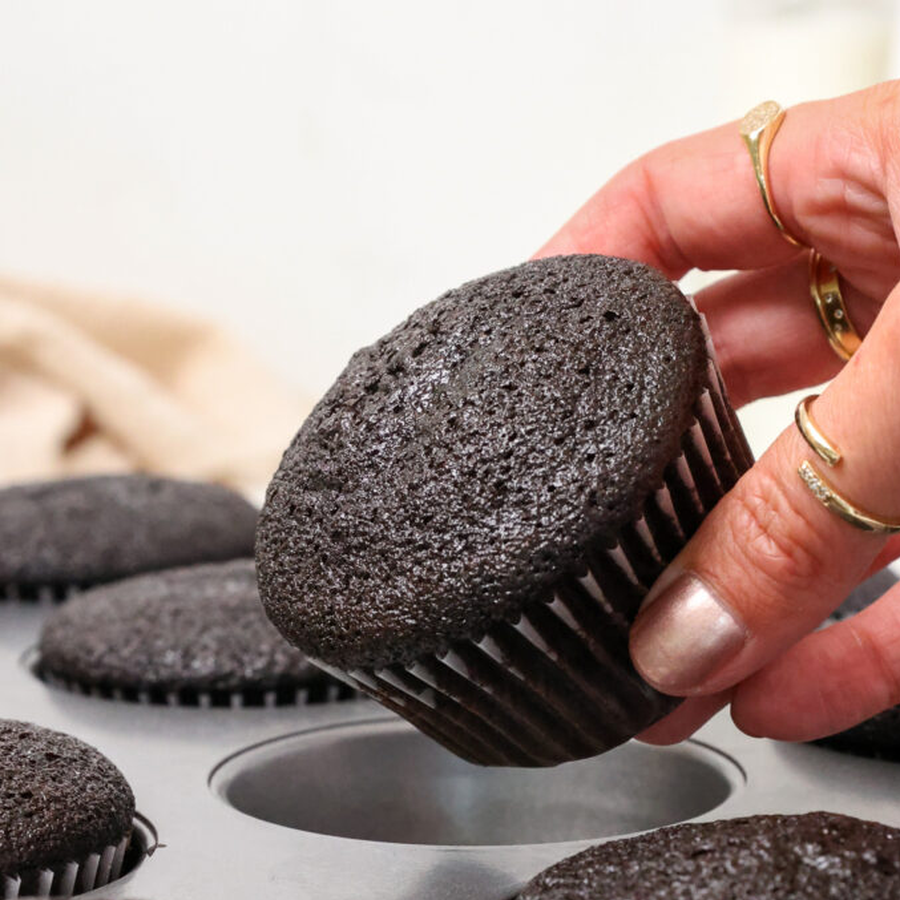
What's the grasp width for the chocolate cupcake seen at (503,505), in cm?
6.3 cm

How much length does the thin gold ring seen at (759,154) have, in cm?
2.2 cm

ok so the cupcake liner seen at (573,632) and the thin gold ring seen at (759,154), which one is further away from the camera in this shot
the thin gold ring

